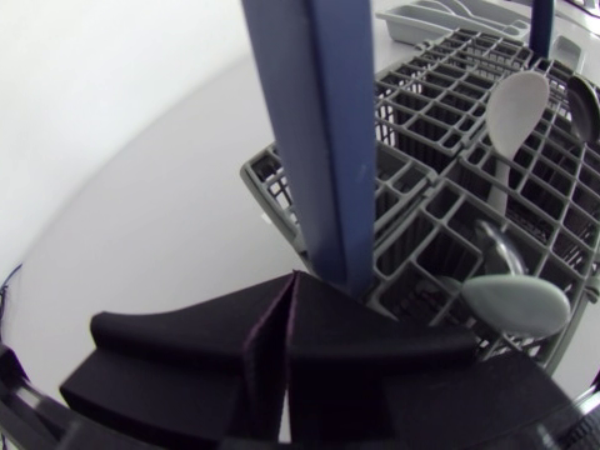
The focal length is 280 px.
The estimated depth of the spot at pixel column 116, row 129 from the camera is 43.7 cm.
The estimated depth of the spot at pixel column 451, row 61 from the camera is 14.9 cm.
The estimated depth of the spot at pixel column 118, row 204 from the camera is 35.9 cm.
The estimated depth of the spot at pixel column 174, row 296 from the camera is 24.6 cm.
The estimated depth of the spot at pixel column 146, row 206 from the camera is 33.3 cm.
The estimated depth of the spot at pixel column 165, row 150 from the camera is 39.6 cm.
